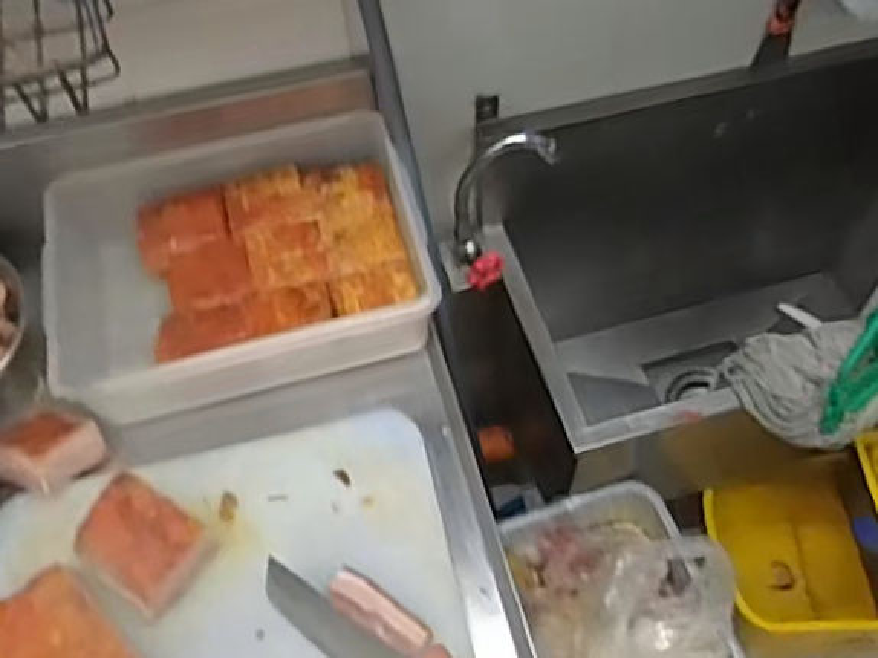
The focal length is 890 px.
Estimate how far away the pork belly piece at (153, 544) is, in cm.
74.7
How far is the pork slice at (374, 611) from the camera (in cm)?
73.0
